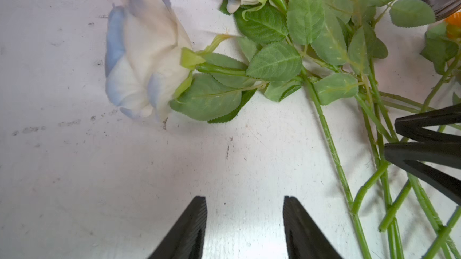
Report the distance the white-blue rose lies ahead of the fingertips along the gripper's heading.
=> 0.033 metres
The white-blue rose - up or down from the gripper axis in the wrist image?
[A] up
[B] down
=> [A] up
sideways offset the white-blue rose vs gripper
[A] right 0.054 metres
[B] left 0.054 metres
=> [B] left 0.054 metres
